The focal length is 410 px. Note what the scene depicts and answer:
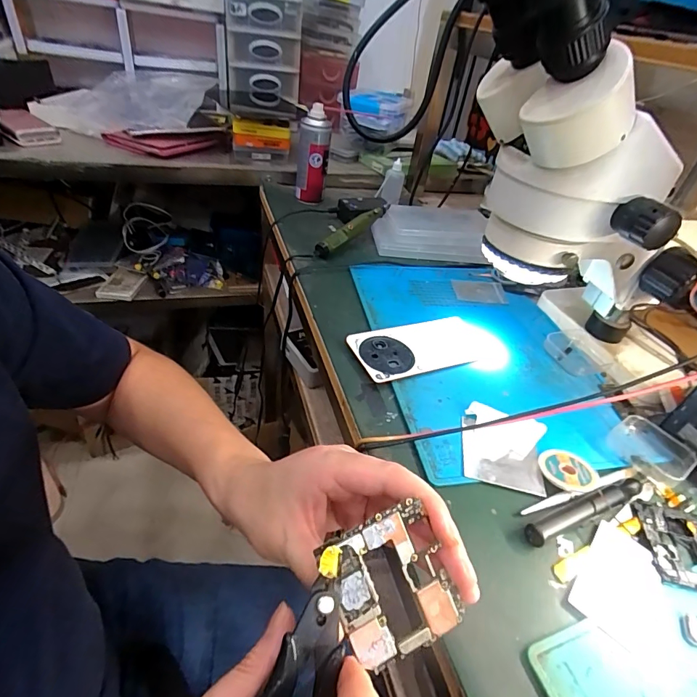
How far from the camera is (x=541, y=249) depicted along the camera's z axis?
34.9cm

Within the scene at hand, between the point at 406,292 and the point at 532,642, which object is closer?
the point at 532,642

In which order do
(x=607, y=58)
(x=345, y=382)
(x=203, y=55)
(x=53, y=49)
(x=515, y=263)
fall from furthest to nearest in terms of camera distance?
(x=203, y=55) > (x=53, y=49) > (x=345, y=382) > (x=515, y=263) > (x=607, y=58)

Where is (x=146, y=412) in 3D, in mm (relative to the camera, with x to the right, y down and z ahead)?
(-172, 55, 350)

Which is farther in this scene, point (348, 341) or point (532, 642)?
point (348, 341)

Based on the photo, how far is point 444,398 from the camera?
1.345 ft

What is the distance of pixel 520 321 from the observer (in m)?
0.535

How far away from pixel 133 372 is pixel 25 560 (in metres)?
0.157

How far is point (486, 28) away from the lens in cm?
58.1

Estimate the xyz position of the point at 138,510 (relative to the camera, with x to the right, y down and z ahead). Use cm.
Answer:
(-54.6, 42.0, 107.1)

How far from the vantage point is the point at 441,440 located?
0.370 m

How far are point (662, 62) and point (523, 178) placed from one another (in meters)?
0.208

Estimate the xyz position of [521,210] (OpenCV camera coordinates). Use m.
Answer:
(0.144, -0.114, 0.342)

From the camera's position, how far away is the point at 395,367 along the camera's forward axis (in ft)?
1.408

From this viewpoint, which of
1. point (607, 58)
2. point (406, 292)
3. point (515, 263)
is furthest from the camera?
point (406, 292)

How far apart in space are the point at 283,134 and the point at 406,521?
2.559 feet

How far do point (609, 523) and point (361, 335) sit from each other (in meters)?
0.277

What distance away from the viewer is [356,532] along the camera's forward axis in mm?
195

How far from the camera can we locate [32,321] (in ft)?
0.955

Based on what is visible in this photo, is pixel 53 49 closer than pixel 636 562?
No

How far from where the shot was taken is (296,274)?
564 millimetres

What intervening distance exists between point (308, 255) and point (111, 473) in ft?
3.070

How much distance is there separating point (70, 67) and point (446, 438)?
1.096 metres
